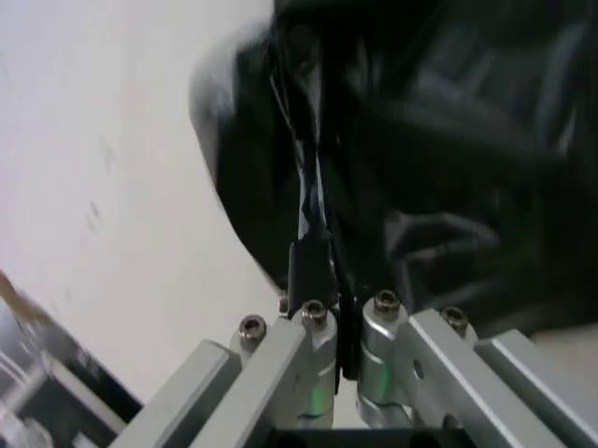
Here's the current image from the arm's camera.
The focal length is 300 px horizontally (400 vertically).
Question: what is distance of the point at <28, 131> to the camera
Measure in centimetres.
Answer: 46.2 cm.

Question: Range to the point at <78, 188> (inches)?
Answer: 18.9 in.

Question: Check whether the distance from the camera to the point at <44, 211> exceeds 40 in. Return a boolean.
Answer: false

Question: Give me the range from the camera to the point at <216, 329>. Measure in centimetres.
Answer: That's 51.6 cm.

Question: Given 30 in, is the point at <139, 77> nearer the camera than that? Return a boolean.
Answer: true

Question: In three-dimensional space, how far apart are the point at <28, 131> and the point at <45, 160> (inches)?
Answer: roughly 1.4 in

